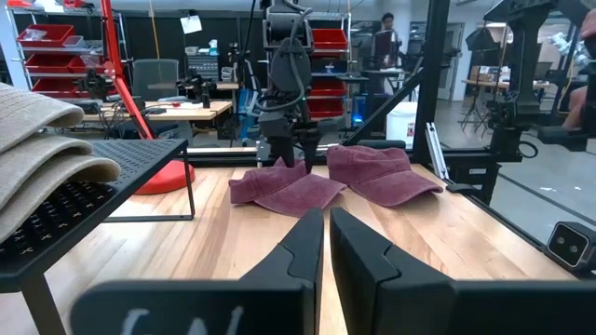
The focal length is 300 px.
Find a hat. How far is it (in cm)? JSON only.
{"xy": [377, 173], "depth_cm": 59.7}
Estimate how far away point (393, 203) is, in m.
0.543
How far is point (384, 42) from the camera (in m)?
4.141
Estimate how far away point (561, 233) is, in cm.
38.8
